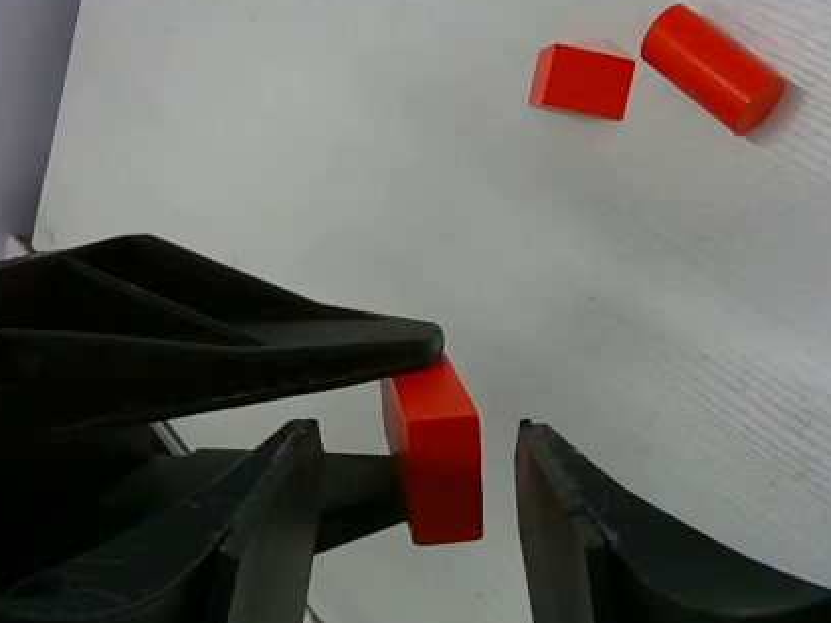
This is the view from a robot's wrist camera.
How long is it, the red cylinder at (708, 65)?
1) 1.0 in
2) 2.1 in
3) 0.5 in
2) 2.1 in

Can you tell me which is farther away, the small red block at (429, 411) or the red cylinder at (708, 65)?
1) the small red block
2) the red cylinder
2) the red cylinder

